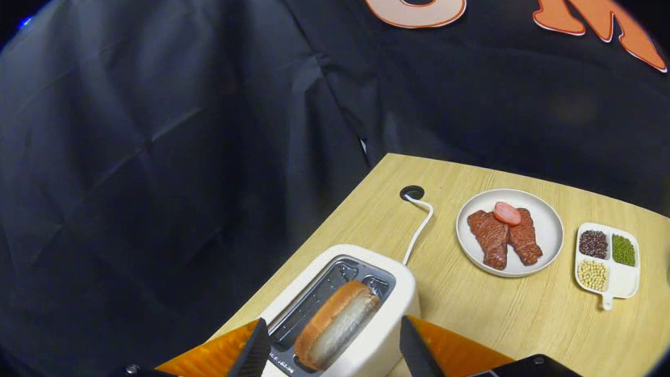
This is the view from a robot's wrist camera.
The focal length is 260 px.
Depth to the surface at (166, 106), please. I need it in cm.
59.8
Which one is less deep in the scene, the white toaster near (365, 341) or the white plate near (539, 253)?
white toaster
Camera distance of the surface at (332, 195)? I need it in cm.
108.8
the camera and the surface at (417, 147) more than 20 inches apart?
Yes
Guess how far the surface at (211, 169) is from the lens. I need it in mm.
728
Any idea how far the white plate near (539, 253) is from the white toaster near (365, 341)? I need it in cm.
33.9
